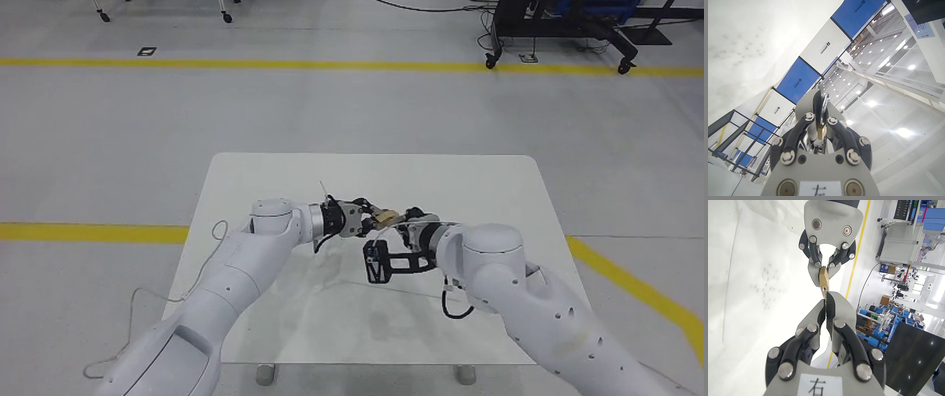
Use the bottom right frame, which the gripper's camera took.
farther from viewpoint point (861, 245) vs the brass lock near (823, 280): point (861, 245)
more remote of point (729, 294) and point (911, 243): point (911, 243)
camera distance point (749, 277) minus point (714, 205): 3.0 inches
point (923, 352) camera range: 62.8 inches
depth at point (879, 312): 152.3 inches
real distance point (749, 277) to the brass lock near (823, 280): 7.3 inches
